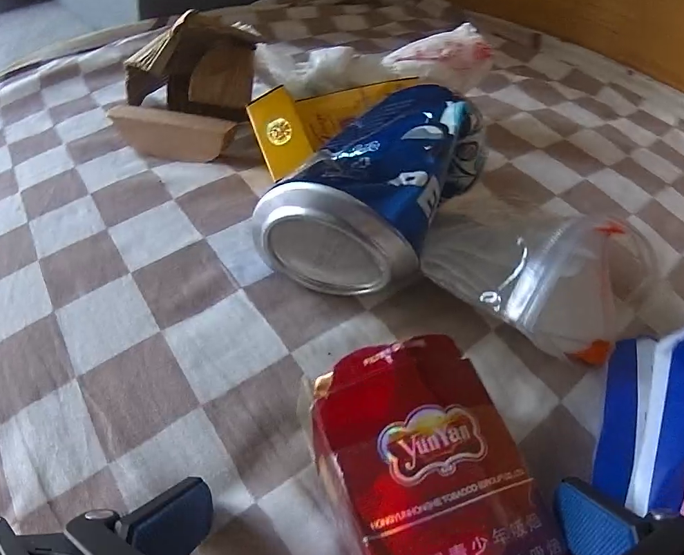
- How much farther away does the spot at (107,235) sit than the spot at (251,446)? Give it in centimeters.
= 7.8
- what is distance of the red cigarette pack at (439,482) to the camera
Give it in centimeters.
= 12.3
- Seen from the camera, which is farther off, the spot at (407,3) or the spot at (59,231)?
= spot at (407,3)
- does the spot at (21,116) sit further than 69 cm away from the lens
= No.
